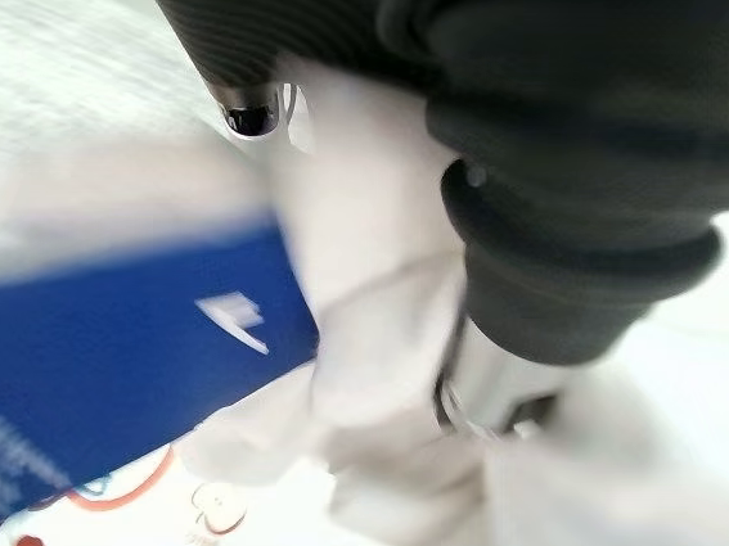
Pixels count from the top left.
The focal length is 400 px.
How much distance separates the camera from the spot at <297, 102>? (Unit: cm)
The spot at <297, 102> sits about 9.0 cm away.
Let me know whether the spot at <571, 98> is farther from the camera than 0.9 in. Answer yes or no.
Yes
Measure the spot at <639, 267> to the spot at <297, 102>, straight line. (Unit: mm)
approx 75 mm
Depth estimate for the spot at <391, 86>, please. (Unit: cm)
Approximately 8.3 cm.
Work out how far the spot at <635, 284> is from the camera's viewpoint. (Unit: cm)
Depth: 7.3 cm.
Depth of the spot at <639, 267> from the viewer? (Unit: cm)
The camera is 7.2 cm from the spot at <639, 267>.
